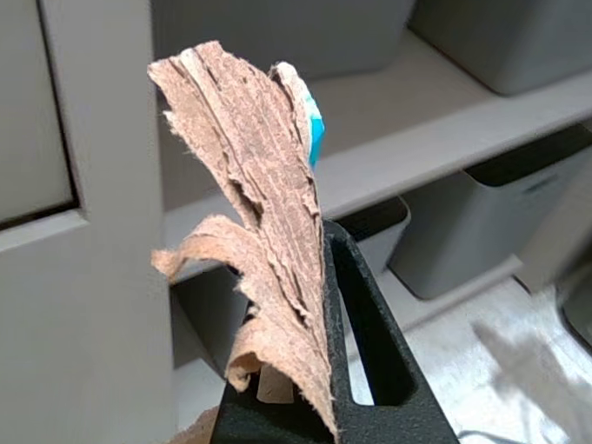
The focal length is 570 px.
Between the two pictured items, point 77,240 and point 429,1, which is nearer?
point 77,240

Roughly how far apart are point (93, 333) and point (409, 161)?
14.95 inches

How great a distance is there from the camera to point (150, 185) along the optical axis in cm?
38.0

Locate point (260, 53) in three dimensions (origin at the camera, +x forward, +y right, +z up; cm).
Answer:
(63.1, -4.1, 18.4)

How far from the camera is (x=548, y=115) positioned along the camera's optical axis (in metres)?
0.730

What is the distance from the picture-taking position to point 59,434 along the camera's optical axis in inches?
21.42

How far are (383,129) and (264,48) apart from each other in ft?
0.537

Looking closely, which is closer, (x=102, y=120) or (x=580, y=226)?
(x=102, y=120)

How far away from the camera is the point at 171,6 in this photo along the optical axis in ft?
1.798

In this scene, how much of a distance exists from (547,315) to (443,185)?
1.410 feet

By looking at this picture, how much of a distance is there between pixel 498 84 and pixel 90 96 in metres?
0.555

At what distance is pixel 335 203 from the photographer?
57.8cm

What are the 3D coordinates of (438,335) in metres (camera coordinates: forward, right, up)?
(1.021, 0.254, -0.206)

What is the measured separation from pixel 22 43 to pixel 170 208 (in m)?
0.277

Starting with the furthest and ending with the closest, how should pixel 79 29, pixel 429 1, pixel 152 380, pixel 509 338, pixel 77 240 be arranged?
pixel 509 338 > pixel 429 1 > pixel 152 380 > pixel 77 240 > pixel 79 29

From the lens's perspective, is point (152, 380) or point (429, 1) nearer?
point (152, 380)

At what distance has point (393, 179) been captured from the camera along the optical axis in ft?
2.021

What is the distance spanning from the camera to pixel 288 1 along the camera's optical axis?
0.594m

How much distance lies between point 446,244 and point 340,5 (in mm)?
411

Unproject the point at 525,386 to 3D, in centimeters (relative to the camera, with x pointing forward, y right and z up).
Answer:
(98.1, 39.4, -28.5)

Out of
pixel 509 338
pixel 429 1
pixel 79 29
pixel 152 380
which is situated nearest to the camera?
pixel 79 29

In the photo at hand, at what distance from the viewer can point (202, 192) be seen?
1.834 feet

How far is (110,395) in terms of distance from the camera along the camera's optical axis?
1.793ft
